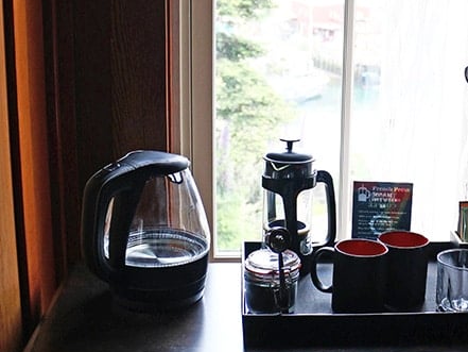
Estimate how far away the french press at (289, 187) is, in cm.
151.9
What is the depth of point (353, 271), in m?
1.368
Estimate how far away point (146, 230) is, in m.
1.391
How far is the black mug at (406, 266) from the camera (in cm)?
139.8
